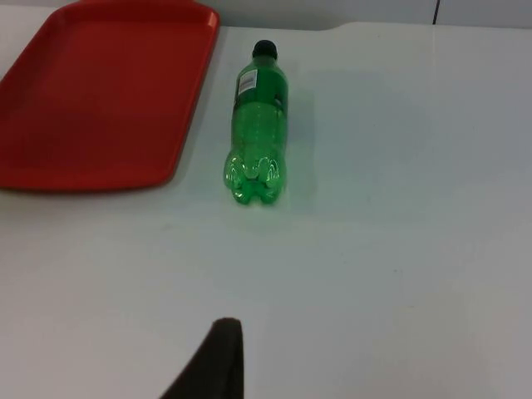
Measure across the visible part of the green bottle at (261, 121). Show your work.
True span ≈ 5.6 cm
Edge pixels: (231, 121), (286, 122)
Span in the image = sqrt((286 - 231)^2 + (122 - 121)^2) = 55 px
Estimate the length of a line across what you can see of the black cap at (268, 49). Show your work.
True span ≈ 2.7 cm
Edge pixels: (254, 48), (276, 50)
Span in the image = sqrt((276 - 254)^2 + (50 - 48)^2) = 22 px
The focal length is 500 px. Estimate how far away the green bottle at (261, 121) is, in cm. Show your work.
Depth = focal length * true span / span in the image = 500 * 5.6 / 55 = 50.9 cm
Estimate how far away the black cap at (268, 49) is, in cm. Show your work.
Depth = focal length * true span / span in the image = 500 * 2.7 / 22 = 61.4 cm
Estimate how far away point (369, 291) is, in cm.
43.9
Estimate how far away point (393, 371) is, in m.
0.393
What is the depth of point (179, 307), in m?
0.440
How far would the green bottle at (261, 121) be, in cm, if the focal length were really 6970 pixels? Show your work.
Depth = focal length * true span / span in the image = 6970 * 5.6 / 55 = 709.7 cm
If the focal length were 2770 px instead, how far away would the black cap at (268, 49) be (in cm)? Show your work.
Depth = focal length * true span / span in the image = 2770 * 2.7 / 22 = 340.0 cm
